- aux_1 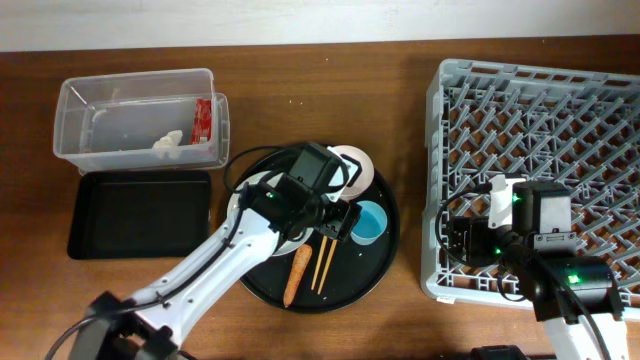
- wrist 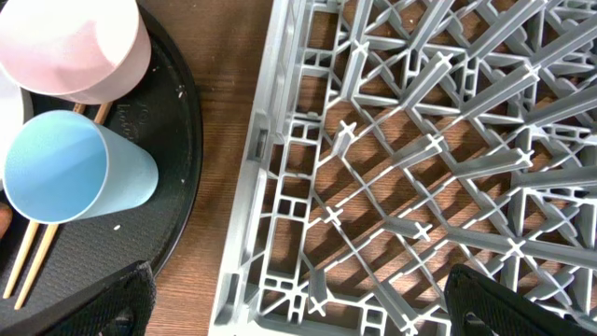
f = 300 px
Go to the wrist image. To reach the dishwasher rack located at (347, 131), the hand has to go right.
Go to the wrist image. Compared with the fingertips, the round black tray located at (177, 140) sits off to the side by 4 inches to the left.
